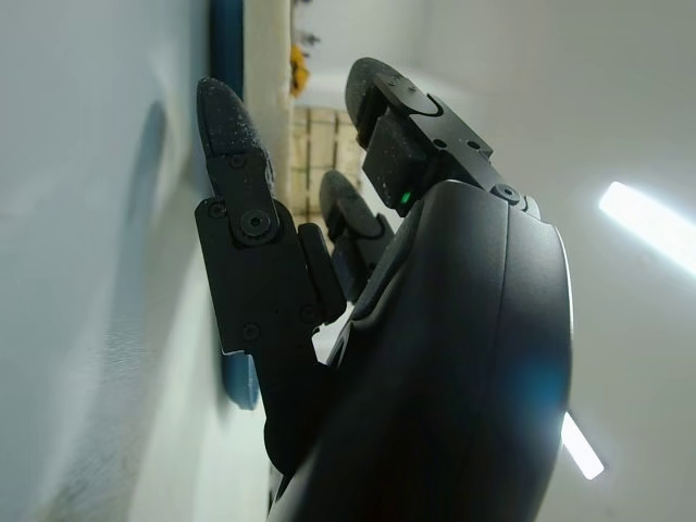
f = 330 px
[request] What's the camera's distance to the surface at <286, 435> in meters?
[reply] ~0.066 m
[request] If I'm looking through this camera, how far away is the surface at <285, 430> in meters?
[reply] ~0.067 m
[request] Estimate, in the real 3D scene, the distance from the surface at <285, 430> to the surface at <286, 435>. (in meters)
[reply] ~0.001 m
